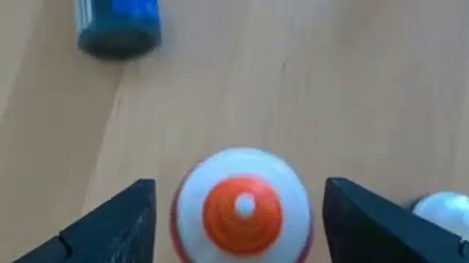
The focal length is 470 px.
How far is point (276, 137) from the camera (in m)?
0.192
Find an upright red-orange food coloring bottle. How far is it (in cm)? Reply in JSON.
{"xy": [240, 232], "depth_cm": 8.9}
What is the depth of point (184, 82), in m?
0.203
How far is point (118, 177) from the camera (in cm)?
19.5
